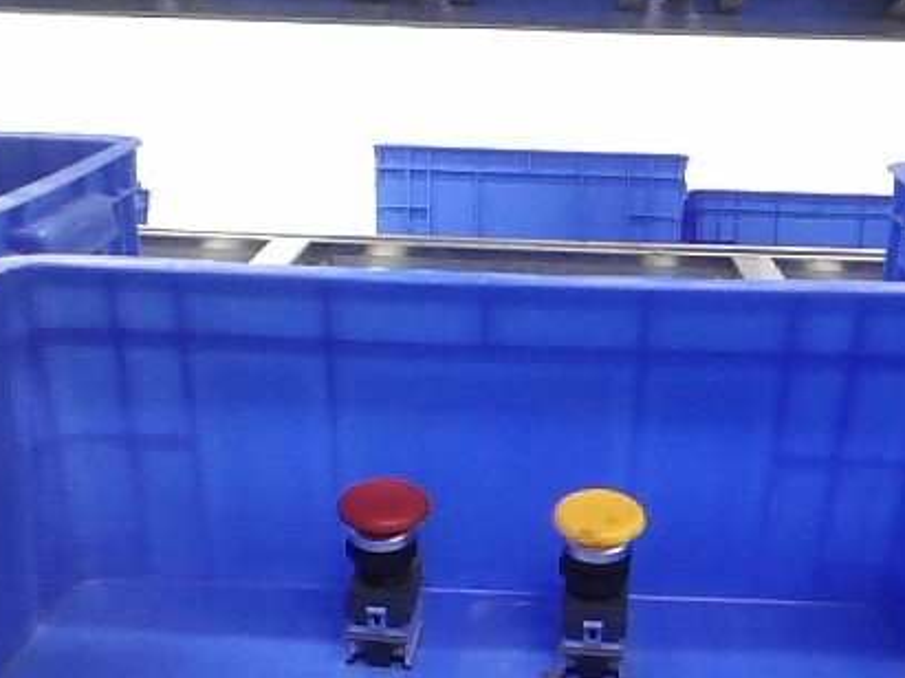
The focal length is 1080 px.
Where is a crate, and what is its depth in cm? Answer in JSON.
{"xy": [434, 190], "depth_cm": 121.9}
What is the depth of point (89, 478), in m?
0.483
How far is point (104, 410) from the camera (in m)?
0.470
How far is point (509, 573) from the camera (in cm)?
49.6
